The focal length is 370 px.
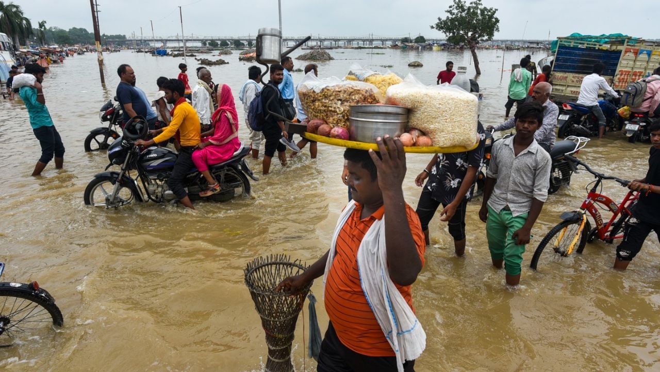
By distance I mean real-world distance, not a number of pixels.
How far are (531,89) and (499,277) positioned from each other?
896cm

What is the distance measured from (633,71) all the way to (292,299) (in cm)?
1391

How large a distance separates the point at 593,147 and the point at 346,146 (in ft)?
31.9

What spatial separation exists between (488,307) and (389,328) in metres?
2.27

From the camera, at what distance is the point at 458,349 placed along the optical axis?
2941 mm

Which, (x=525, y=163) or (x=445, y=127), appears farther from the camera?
(x=525, y=163)

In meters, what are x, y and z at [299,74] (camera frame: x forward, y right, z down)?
(29.95, -2.47, -8.94)

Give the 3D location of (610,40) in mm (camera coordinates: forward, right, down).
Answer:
(11430, 8621, -4457)

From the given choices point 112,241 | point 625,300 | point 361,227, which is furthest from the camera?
point 112,241

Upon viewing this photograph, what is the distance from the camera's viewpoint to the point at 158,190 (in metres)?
5.38

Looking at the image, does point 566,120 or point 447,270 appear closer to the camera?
point 447,270

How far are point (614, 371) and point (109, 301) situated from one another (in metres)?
4.18

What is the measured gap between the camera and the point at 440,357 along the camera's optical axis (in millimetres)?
2855

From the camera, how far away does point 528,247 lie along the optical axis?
14.9ft

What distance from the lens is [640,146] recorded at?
29.8ft

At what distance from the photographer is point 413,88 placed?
1.72 meters

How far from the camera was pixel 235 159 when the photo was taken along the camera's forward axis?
5.41 m

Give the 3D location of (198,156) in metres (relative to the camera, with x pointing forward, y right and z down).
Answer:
(5.11, -1.80, -0.40)

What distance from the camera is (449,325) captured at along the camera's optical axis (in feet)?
10.5

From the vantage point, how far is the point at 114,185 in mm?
5332

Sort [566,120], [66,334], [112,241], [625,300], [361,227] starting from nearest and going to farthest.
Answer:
[361,227] → [66,334] → [625,300] → [112,241] → [566,120]

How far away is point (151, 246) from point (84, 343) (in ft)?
5.35
